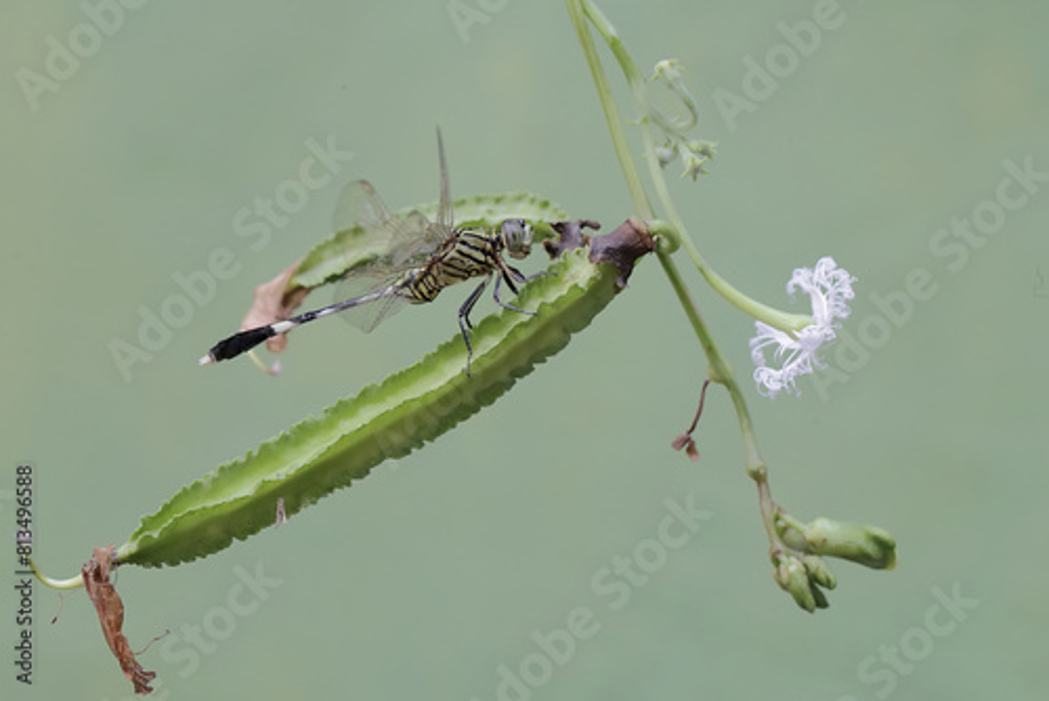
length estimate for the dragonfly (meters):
0.05
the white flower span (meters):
0.02
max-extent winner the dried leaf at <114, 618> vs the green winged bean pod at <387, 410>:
green winged bean pod
